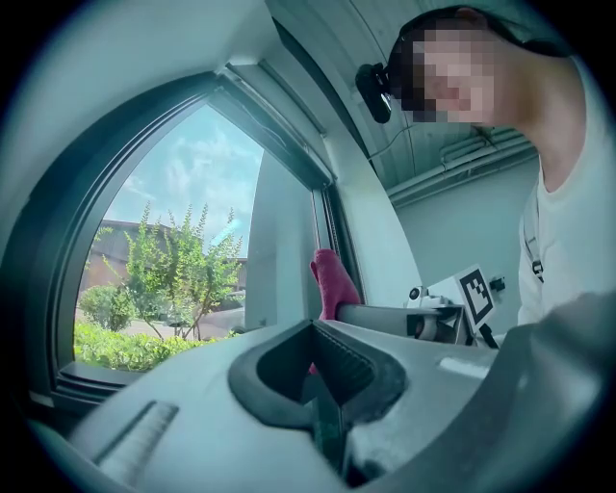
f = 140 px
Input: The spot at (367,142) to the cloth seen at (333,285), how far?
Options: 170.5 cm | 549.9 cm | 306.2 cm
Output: 170.5 cm
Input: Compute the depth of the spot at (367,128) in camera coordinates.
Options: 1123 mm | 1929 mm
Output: 1123 mm
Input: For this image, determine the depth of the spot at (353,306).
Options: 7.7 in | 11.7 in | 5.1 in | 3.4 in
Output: 5.1 in
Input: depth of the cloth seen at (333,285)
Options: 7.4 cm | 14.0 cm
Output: 14.0 cm
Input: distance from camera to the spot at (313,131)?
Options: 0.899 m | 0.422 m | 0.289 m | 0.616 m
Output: 0.899 m
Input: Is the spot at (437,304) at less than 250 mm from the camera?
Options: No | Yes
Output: Yes
